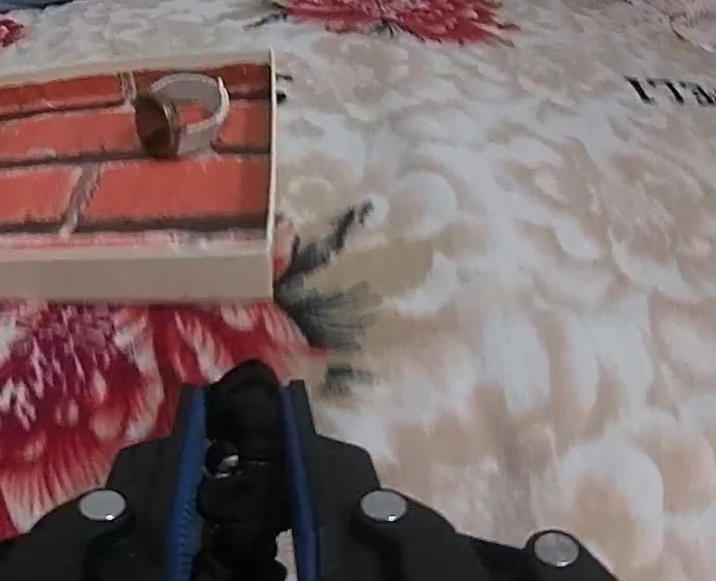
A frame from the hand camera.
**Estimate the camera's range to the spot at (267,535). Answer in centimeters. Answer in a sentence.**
From the viewpoint of this photo, the spot at (267,535) is 10.5 cm away.

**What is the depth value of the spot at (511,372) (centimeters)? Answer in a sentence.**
From the lens, the spot at (511,372) is about 24.3 cm away.

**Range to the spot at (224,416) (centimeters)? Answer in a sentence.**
The spot at (224,416) lies at roughly 11.7 cm from the camera.

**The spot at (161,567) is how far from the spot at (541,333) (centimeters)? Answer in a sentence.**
The direct distance between the spot at (541,333) and the spot at (161,567) works out to 22.2 cm.

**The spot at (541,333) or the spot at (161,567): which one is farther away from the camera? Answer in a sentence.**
In this photo, of the spot at (541,333) and the spot at (161,567), the more distant one is the spot at (541,333).

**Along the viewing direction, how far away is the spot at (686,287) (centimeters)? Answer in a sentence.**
The camera is separated from the spot at (686,287) by 28.1 cm.

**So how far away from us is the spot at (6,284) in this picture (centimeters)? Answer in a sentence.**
The spot at (6,284) has a depth from the camera of 24.1 cm.

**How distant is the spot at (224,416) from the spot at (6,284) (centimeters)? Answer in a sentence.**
A string stretched from the spot at (6,284) to the spot at (224,416) would measure 19.2 cm.

